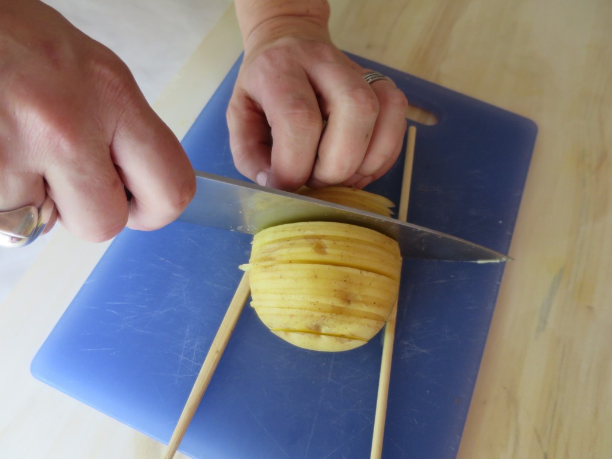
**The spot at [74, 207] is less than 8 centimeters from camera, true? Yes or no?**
no

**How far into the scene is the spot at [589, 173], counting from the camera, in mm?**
Somewhere near 350 millimeters.

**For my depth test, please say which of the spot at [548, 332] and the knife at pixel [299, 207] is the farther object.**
The spot at [548, 332], I'd say.

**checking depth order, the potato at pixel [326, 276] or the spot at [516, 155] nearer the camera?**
The potato at pixel [326, 276], by the look of it.

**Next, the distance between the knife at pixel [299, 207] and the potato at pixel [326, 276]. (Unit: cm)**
Estimated: 3.4 centimeters.

